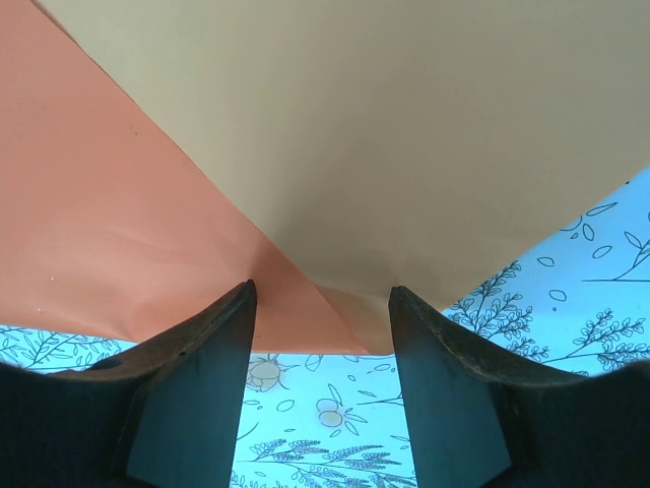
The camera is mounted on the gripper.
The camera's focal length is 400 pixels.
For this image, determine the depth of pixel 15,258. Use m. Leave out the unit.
0.158
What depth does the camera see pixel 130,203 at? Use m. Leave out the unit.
0.144
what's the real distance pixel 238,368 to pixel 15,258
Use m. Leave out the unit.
0.110
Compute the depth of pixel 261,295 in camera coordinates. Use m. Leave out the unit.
0.155
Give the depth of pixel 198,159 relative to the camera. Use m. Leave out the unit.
0.135
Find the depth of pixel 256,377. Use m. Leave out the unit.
0.173
